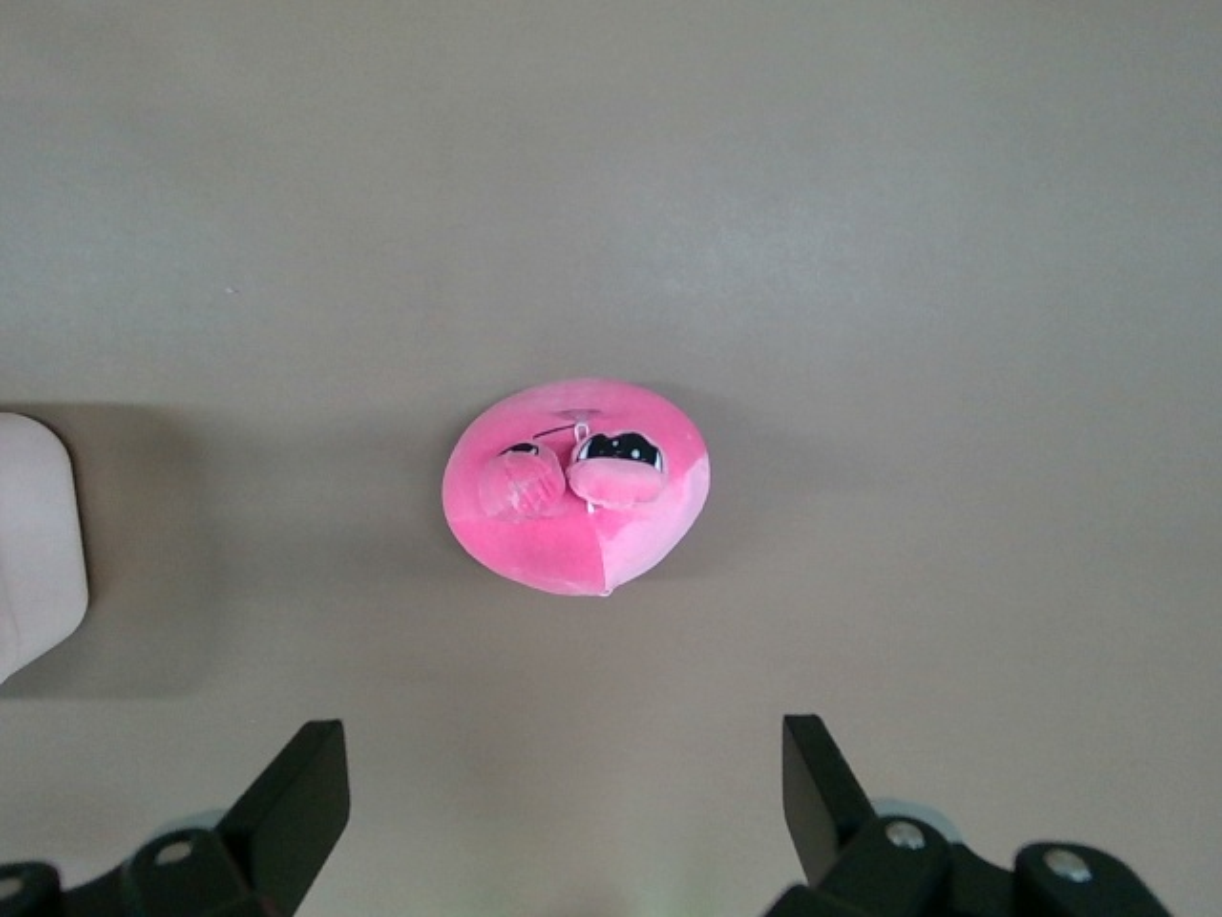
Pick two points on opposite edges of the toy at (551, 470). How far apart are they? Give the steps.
Physical size ≈ 16.5 cm
Opposite edges: (468, 429), (682, 536)
Apparent size = √((682 - 468)² + (536 - 429)²) = 239 px
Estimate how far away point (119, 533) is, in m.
0.61
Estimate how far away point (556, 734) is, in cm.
63.5
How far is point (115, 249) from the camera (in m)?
0.57
